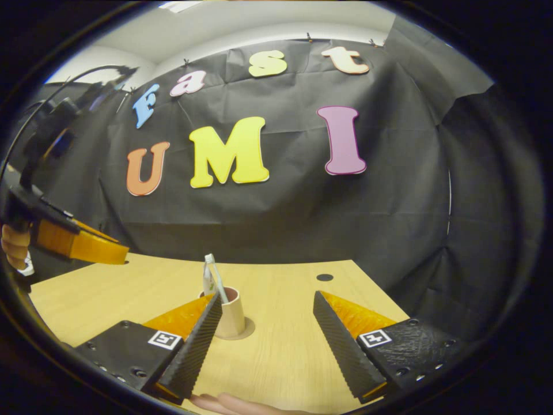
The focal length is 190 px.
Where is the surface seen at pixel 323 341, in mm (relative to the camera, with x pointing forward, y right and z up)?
(261, 98, -300)

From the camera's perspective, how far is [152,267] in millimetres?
620

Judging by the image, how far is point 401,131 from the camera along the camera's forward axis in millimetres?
557

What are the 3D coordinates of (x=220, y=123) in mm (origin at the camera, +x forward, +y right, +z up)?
(731, -250, 441)

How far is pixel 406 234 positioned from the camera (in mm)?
595

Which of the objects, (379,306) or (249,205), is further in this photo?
(249,205)

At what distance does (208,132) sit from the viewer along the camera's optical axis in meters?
0.739

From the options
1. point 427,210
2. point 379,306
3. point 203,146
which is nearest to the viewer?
point 379,306

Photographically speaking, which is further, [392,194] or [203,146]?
[203,146]

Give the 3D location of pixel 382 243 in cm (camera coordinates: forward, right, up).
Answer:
(63.5, 42.6, -16.0)

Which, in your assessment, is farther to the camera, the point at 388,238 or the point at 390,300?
the point at 388,238

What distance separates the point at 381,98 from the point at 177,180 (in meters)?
1.023

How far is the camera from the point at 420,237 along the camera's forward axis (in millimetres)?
574

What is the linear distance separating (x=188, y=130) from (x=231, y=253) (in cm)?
70.1

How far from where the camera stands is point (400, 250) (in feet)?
1.991

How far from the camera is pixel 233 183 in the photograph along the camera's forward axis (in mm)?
730

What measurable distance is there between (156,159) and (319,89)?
2.903 ft

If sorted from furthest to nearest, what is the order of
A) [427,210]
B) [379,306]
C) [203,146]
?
[203,146] > [427,210] > [379,306]

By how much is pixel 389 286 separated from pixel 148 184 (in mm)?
1288

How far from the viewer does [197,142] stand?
0.747 m

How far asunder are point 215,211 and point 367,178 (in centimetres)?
62.0

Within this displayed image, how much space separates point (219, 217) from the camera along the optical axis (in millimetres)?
731

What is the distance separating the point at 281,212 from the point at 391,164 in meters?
0.488
